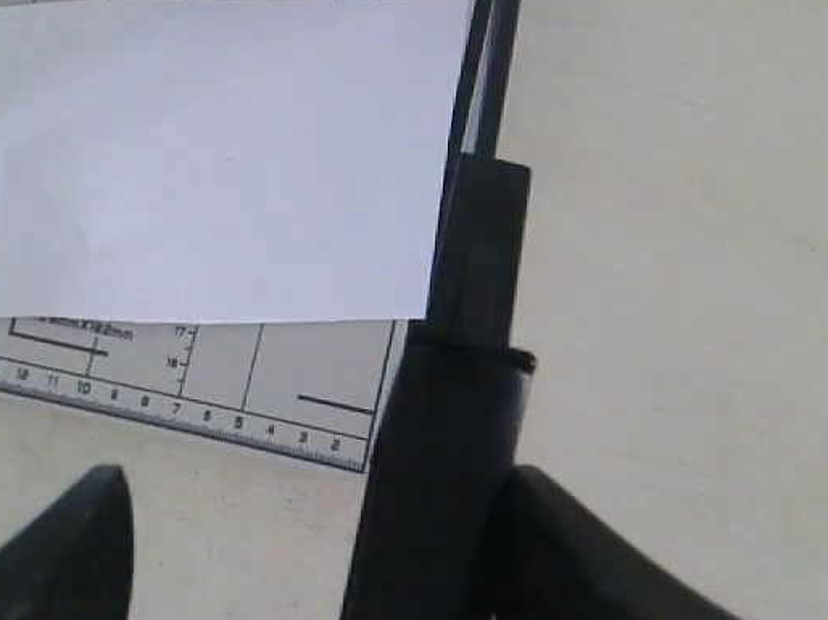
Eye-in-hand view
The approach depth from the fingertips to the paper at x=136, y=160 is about 154 mm.
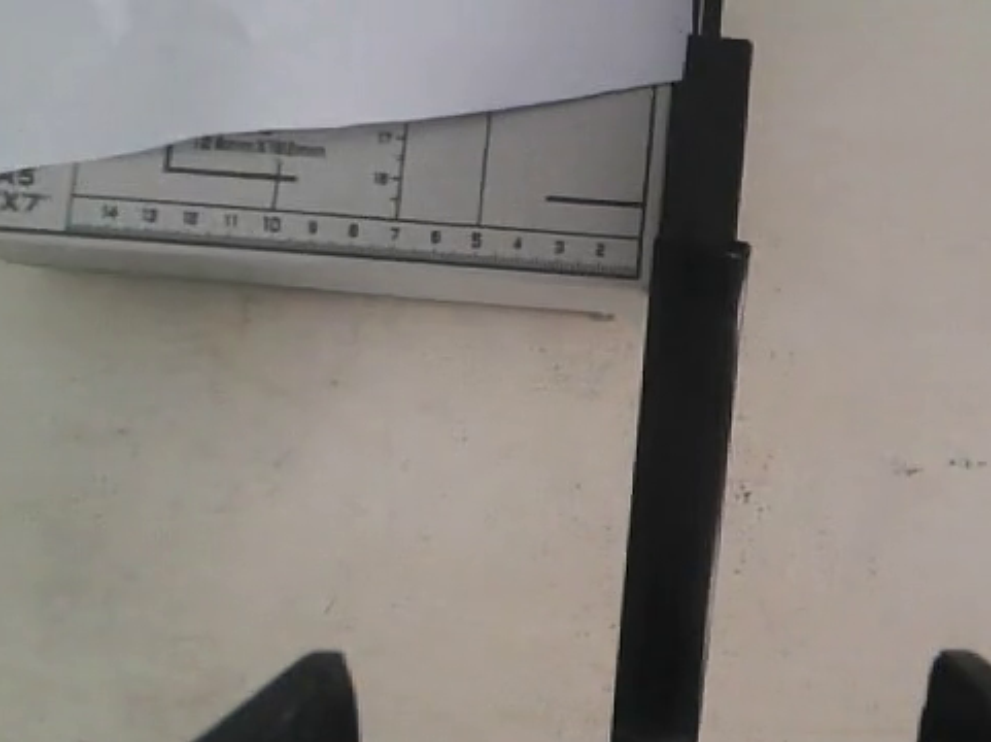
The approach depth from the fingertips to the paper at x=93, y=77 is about 171 mm.
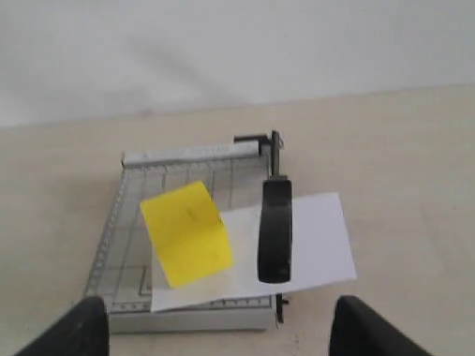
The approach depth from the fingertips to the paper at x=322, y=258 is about 279 mm.
